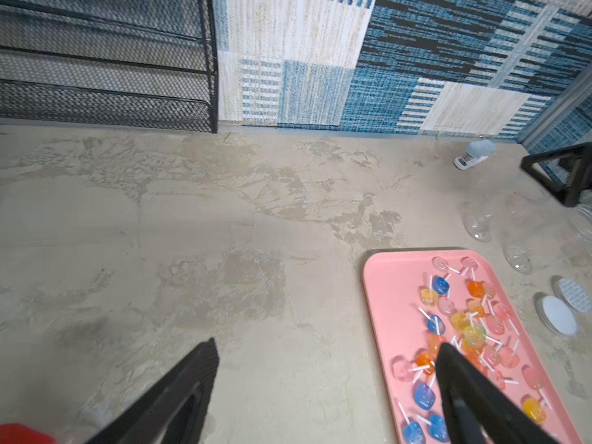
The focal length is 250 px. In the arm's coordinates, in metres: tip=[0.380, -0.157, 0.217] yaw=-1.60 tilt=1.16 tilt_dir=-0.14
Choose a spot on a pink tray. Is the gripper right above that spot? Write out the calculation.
Pink tray: pixel (396, 273)
Spot straight below the gripper: (279, 399)
Offset right in the picture ≈ 0.146 m
Offset up in the picture ≈ 0.139 m
Picture right, in the arm's axes = (cos(yaw), sin(yaw)) = (cos(-1.60), sin(-1.60)) = (-0.029, -1.000)
Picture up, in the arm's axes = (-sin(yaw), cos(yaw)) = (1.000, -0.029)
Move = offset right × picture right + offset up × picture up = 0.146 × (-0.029, -1.000) + 0.139 × (1.000, -0.029) = (0.135, -0.150) m
New position = tip + move = (0.380, -0.157) + (0.135, -0.150) = (0.515, -0.307) m
Distance to move = √(0.135² + (-0.150)²) = 0.202 m
Lined up (within 0.02 m)? 0.202 ≥ 0.02, so no
